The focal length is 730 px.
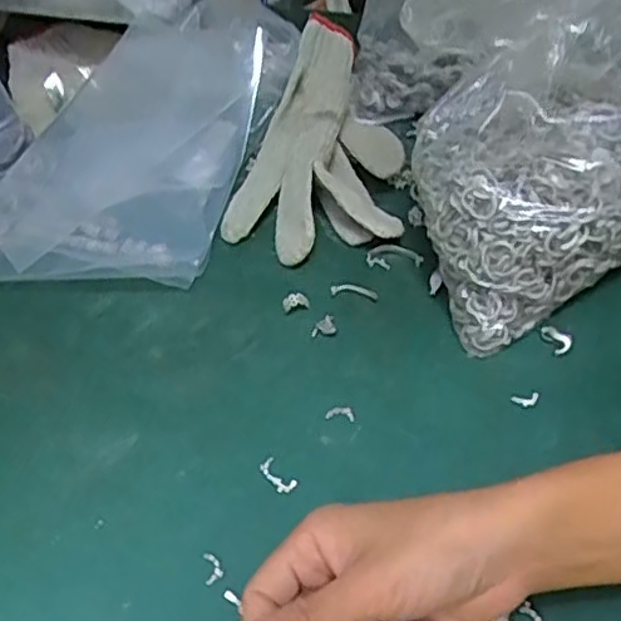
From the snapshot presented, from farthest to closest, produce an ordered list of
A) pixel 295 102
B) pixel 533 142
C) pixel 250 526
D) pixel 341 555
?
pixel 295 102 → pixel 533 142 → pixel 250 526 → pixel 341 555

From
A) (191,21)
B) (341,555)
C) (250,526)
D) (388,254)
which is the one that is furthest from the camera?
(191,21)

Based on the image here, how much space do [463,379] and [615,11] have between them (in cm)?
20.7

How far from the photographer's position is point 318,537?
0.952 feet

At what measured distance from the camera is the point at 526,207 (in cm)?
39.1

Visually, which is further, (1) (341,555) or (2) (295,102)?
(2) (295,102)

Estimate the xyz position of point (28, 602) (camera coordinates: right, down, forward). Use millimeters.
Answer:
(-138, 143, 356)

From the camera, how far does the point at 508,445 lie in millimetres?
388

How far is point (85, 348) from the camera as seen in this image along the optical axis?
0.457 m

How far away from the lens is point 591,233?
0.392 metres

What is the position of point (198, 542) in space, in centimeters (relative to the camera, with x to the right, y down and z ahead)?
(-5.6, 11.6, 36.4)

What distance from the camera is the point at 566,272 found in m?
0.404

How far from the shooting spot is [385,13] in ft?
1.786

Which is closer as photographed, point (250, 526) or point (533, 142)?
point (250, 526)

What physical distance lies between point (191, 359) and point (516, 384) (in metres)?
0.192

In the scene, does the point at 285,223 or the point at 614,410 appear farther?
the point at 285,223

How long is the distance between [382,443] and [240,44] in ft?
1.052

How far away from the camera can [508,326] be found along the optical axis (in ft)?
1.370

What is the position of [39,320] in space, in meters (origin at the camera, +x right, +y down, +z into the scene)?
(-0.173, 0.007, 0.475)

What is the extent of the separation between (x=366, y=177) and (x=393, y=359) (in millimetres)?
155

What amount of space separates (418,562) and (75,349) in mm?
276

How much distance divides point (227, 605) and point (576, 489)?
171 millimetres

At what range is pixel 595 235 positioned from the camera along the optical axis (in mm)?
393
